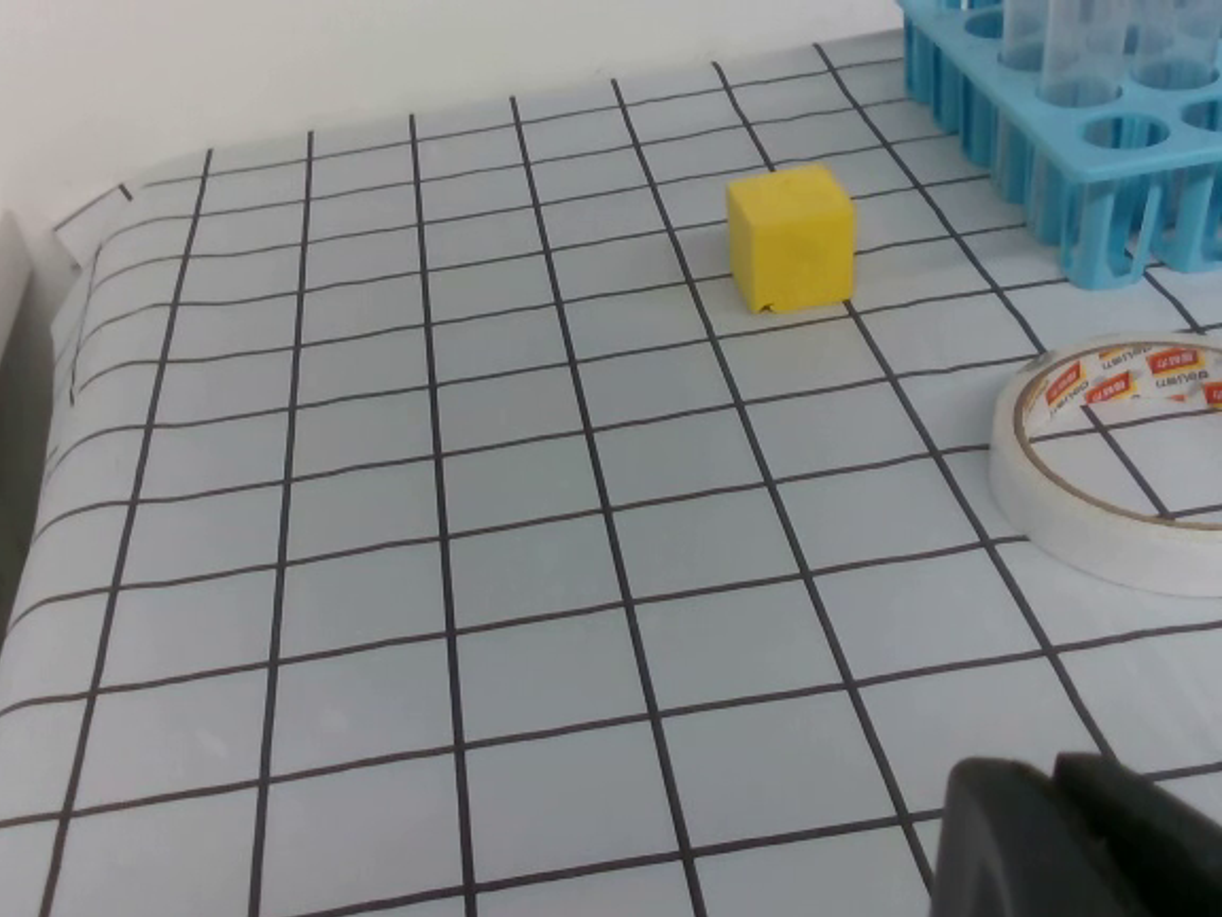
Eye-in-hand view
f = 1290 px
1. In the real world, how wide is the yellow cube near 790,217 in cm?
4.6
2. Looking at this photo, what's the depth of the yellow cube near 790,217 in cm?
44.8
